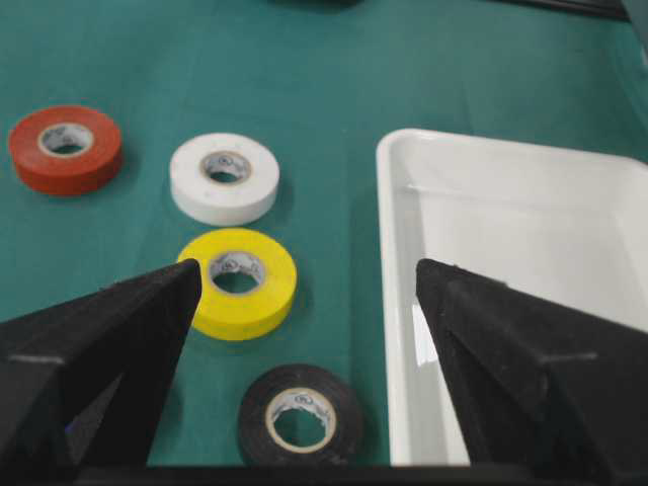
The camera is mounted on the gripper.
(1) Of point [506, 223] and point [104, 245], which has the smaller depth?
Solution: Point [104, 245]
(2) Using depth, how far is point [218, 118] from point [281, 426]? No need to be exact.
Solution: 26 cm
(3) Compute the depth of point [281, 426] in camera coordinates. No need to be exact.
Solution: 35 cm
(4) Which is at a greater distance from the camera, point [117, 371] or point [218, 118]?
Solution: Point [218, 118]
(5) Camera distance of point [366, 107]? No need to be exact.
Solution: 55 cm
